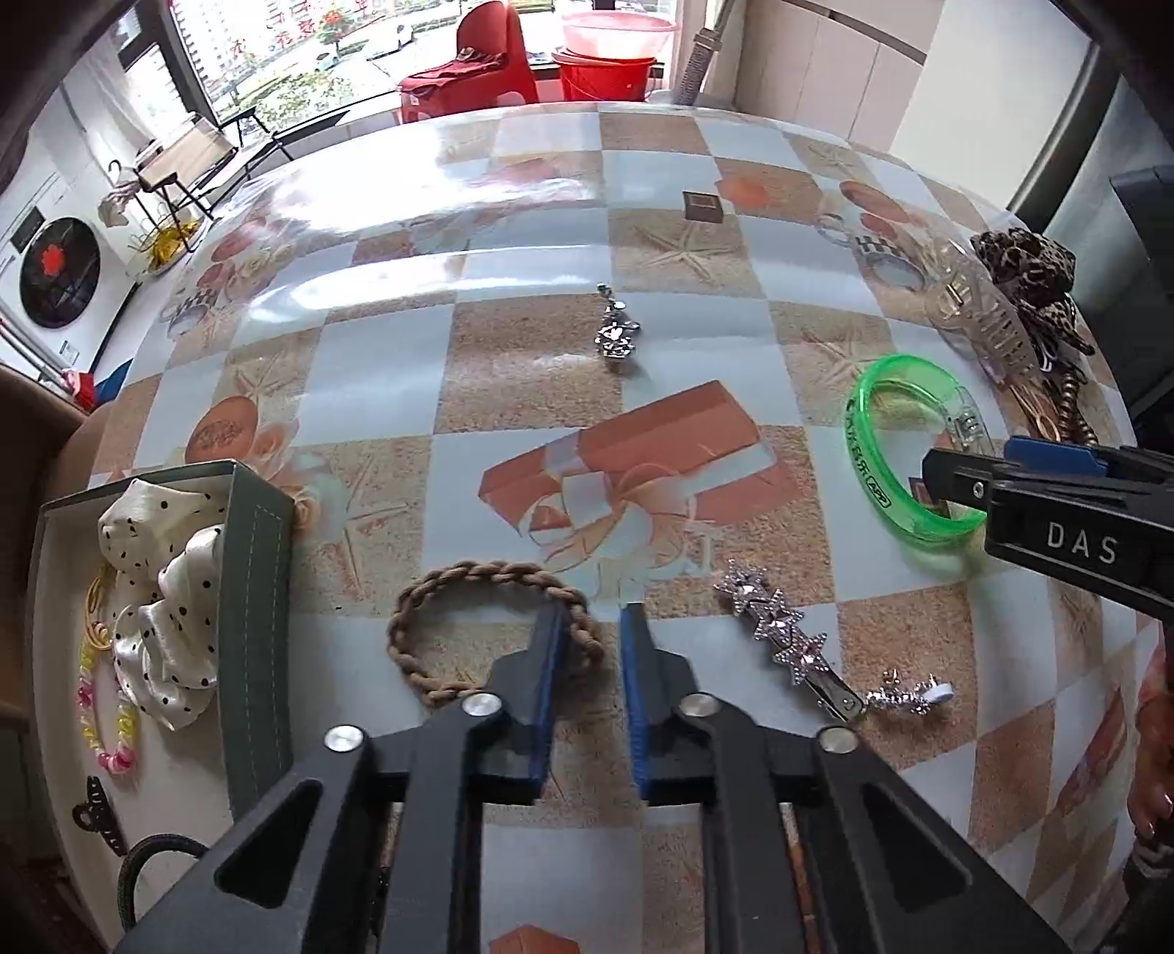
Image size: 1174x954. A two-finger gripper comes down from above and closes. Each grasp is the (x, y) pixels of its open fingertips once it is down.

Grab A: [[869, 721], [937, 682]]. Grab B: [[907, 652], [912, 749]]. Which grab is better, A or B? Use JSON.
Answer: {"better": "B", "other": "slips"}

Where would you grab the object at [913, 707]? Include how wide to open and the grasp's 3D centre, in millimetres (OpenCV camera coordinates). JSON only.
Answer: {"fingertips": [[904, 747], [905, 654]], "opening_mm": 33, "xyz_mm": [106, 67, 115]}

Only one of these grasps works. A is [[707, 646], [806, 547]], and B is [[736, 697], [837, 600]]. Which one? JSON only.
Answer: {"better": "B", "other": "slips"}

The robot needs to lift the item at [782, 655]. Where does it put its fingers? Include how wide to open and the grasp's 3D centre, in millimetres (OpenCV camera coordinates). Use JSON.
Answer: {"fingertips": [[735, 693], [837, 605]], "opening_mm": 44, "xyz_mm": [60, 45, 124]}

